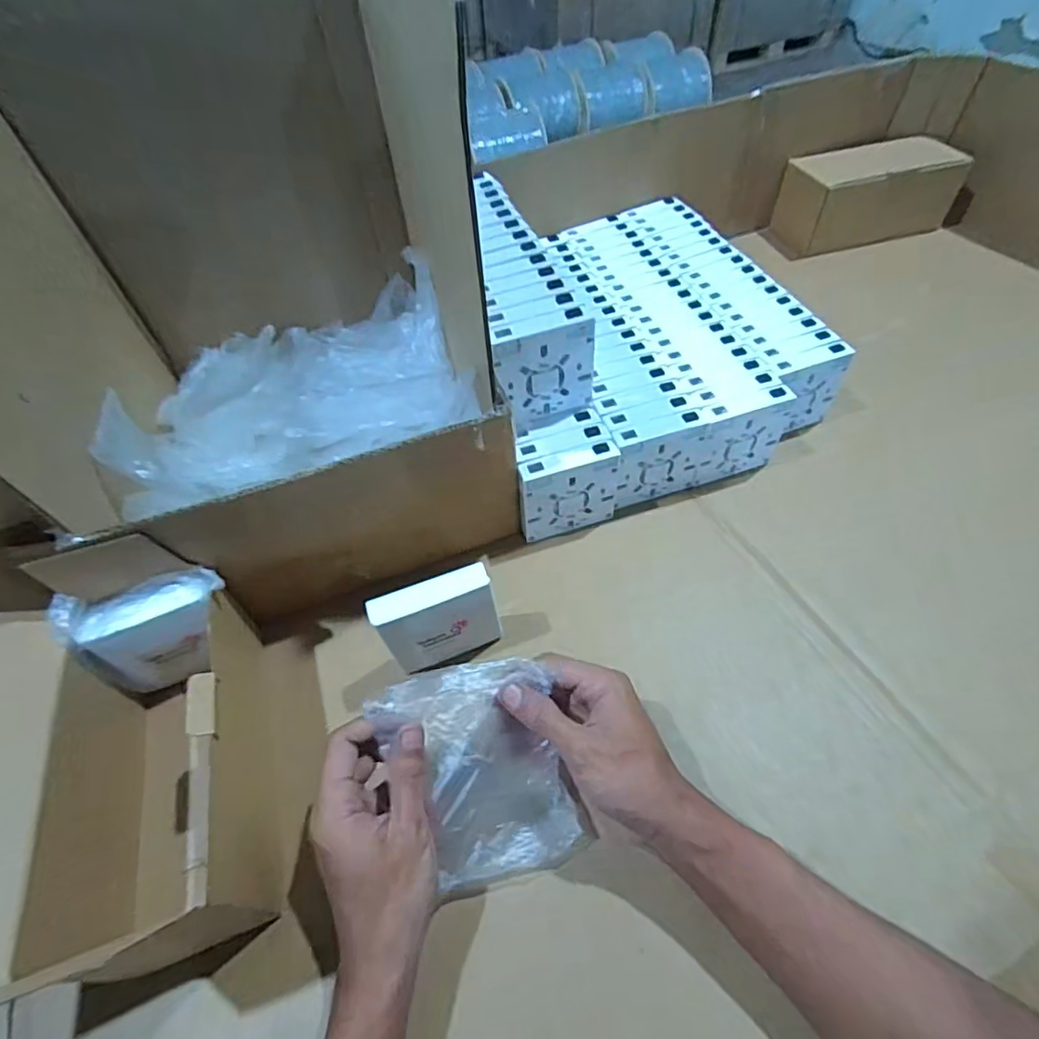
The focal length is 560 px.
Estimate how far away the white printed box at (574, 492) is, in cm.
49.1
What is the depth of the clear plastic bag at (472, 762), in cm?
35.3
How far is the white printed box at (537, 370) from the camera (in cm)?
46.2
